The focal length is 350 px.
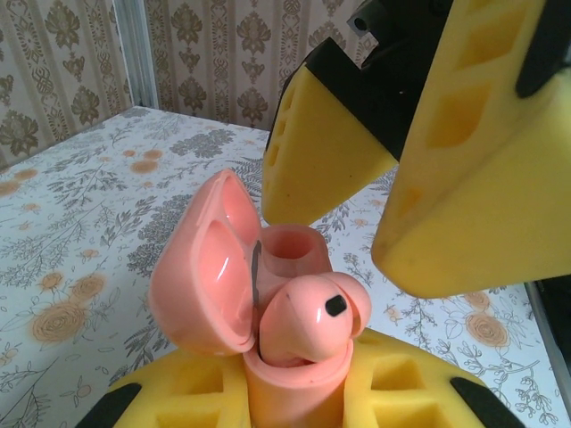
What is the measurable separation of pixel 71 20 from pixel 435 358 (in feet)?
2.457

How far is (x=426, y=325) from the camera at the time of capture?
337 mm

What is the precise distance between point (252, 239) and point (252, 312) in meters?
0.027

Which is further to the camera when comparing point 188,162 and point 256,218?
point 188,162

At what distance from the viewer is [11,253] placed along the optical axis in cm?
37.0

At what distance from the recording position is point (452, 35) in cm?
6.3

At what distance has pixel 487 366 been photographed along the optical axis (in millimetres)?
305

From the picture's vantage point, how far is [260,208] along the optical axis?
18.65 inches

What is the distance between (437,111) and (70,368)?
0.328 metres

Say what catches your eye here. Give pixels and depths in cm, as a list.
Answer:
- lid (201,267): 5.8 cm

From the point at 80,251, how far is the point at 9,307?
8.3cm

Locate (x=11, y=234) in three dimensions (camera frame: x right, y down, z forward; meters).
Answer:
(-0.318, 0.023, 0.394)

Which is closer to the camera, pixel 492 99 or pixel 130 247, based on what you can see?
pixel 492 99

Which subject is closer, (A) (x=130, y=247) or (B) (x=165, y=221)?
(A) (x=130, y=247)

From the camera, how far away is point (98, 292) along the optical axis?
13.31 inches

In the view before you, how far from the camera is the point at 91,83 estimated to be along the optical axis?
65.5 cm

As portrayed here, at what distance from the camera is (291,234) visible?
10.7cm

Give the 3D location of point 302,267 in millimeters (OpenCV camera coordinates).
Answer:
(4, 15, 96)
